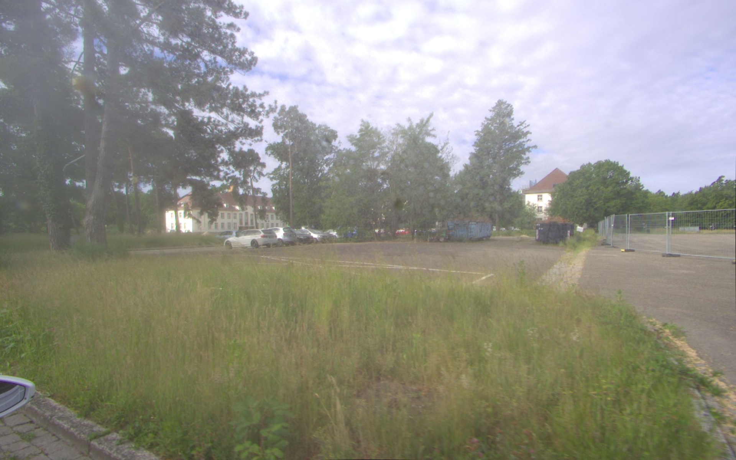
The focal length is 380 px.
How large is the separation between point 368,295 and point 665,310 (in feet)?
18.3

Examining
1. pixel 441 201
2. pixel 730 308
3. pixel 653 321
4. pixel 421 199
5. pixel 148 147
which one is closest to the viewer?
pixel 653 321

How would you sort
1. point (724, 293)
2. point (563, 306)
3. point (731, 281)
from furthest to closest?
point (731, 281)
point (724, 293)
point (563, 306)

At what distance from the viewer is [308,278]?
19.6ft

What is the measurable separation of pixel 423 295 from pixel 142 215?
57009 millimetres

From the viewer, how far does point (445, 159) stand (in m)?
30.5

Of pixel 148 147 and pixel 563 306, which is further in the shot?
pixel 148 147

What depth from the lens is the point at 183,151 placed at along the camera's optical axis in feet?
62.6

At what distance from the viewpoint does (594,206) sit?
6814cm

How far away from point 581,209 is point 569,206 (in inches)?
84.8

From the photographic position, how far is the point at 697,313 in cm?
654

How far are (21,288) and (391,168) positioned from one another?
29.1 metres

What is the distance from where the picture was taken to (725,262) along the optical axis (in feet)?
48.4

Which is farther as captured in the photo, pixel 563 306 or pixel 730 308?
pixel 730 308

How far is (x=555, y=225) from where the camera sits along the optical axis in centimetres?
2823

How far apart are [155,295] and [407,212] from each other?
28576mm

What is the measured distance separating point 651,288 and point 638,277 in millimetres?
2140

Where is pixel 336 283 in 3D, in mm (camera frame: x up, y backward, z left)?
(-580, -4944, 423)

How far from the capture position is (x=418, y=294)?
16.5ft

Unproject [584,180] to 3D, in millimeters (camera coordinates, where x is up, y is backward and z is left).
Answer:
(9750, -67701, -38933)

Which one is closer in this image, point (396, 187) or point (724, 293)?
point (724, 293)

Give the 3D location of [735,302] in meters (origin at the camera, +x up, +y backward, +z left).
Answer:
(-1.24, -7.39, -7.21)

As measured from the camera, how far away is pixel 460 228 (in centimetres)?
3204
